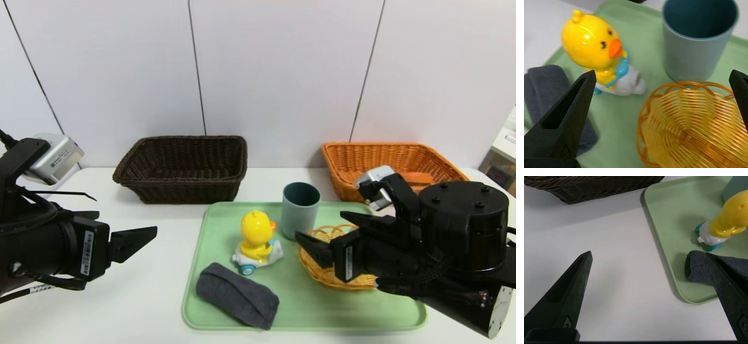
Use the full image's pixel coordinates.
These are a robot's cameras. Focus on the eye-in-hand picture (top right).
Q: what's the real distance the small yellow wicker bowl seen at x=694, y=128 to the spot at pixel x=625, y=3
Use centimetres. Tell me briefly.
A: approx 25.9cm
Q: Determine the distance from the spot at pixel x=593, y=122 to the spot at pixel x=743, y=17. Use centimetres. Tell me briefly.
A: Estimated: 29.3cm.
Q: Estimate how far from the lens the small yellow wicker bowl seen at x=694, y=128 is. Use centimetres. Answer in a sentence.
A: It's 19.6cm away.
